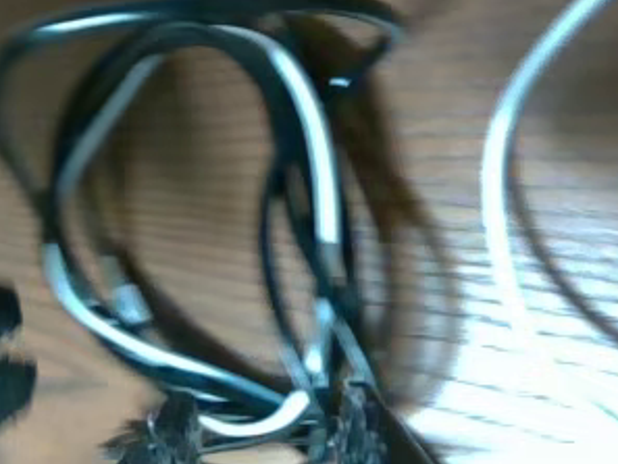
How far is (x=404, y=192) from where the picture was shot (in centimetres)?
16.1

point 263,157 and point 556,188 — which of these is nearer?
point 556,188

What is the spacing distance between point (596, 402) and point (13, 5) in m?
0.222

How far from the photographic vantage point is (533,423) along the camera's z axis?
0.154 m

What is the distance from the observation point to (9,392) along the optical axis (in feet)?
0.482

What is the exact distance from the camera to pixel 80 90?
220mm

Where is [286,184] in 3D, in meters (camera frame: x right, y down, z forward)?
(-0.006, -0.013, 0.176)

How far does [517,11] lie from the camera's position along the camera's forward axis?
0.140 metres

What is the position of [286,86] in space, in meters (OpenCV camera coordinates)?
(-0.006, -0.035, 0.162)

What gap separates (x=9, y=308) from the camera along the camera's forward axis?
17.4cm

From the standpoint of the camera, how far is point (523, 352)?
0.152 m

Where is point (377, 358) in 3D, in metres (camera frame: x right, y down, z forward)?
(0.017, 0.032, 0.173)

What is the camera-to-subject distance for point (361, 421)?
9.1cm

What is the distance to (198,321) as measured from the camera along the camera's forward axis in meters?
0.207

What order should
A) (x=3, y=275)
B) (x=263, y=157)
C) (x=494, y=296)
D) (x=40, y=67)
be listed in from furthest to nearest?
1. (x=3, y=275)
2. (x=40, y=67)
3. (x=263, y=157)
4. (x=494, y=296)

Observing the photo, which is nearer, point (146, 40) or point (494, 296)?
point (494, 296)

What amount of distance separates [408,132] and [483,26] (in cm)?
2.8

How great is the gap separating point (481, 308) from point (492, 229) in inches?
0.72

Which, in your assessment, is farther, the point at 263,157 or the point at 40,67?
the point at 40,67

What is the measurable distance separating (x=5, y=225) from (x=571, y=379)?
212mm

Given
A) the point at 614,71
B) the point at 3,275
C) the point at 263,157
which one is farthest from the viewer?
the point at 3,275

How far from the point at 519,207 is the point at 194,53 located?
0.099 m

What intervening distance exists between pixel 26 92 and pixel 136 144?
61 mm
